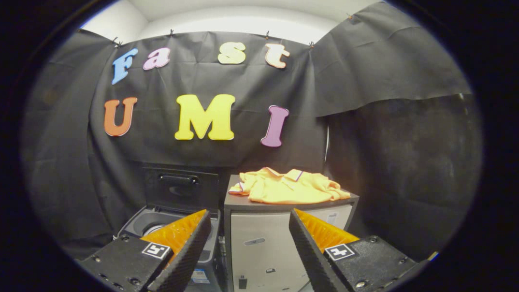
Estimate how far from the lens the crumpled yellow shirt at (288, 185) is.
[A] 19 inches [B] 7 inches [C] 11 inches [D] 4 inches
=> A
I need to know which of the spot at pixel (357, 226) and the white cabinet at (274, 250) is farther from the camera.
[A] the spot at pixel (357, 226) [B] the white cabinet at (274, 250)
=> A
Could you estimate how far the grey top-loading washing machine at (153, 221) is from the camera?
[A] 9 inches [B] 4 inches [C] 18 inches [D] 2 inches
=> C
